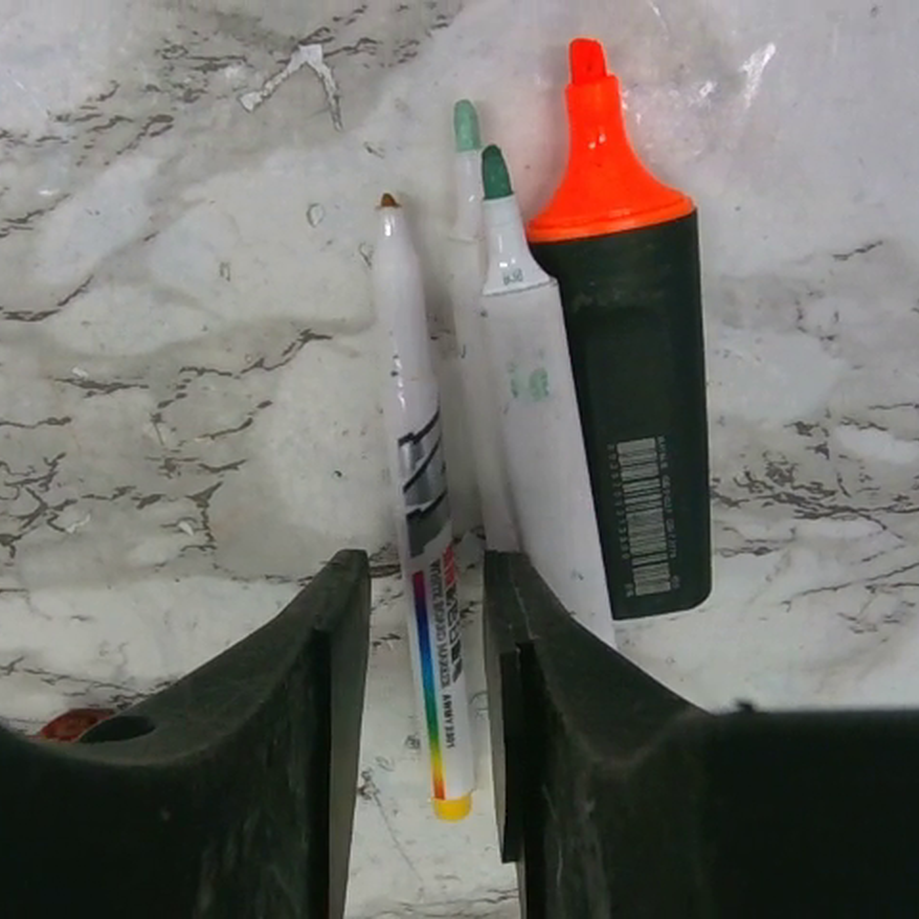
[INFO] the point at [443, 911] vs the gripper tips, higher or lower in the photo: lower
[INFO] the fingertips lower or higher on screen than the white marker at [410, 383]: lower
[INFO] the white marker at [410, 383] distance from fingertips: 3.3 centimetres
